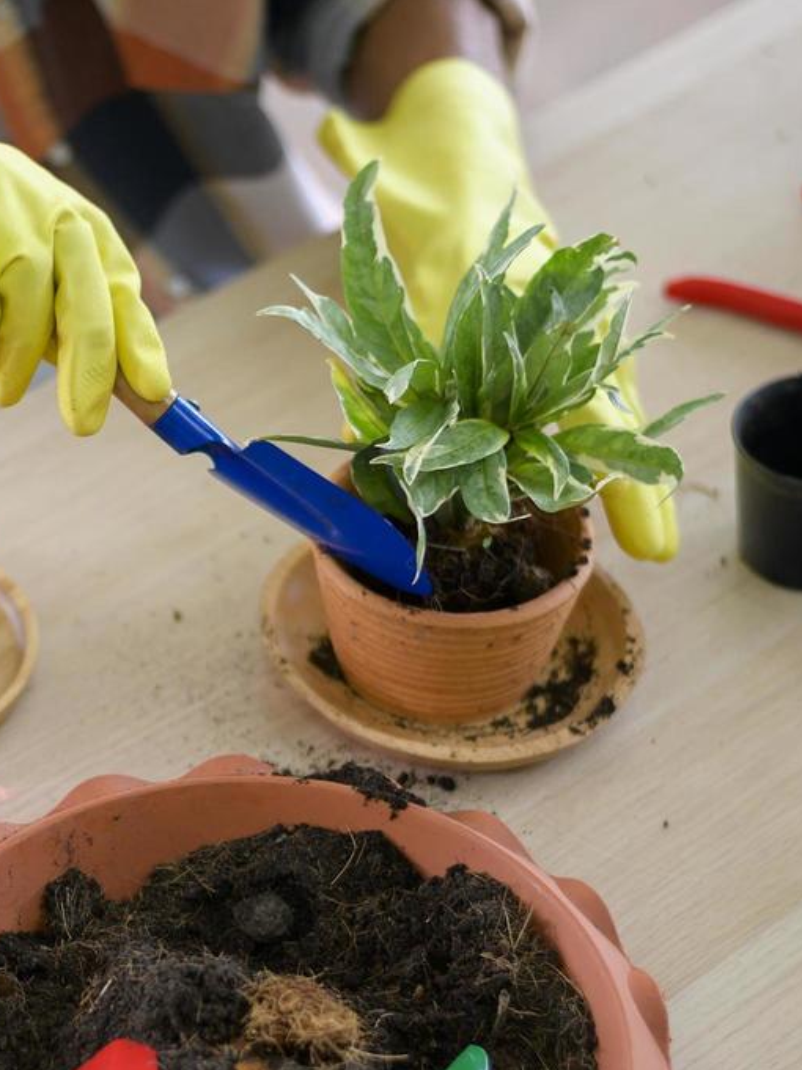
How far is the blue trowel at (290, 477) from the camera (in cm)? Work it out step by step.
Endpoints: (122, 382), (431, 590)
Physical size ≈ 18.7 cm
Size in pixels = √((431 − 122)² + (590 − 382)²) = 372 px
Focal length ≈ 1910 px
Depth = focal length × physical size / size in pixels = 1910 × 18.7 / 372 = 96.0 cm
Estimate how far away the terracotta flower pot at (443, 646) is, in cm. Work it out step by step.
Endpoints: (314, 570), (592, 570)
Physical size ≈ 14.7 cm
Size in pixels = 592 − 314 = 278 px
Depth = focal length × physical size / size in pixels = 1910 × 14.7 / 278 = 101.0 cm
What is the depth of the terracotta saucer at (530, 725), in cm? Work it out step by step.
Endpoints: (262, 634), (644, 663)
Physical size ≈ 21.1 cm
Size in pixels = √((644 − 262)² + (663 − 634)²) = 383 px
Depth = focal length × physical size / size in pixels = 1910 × 21.1 / 383 = 105.2 cm
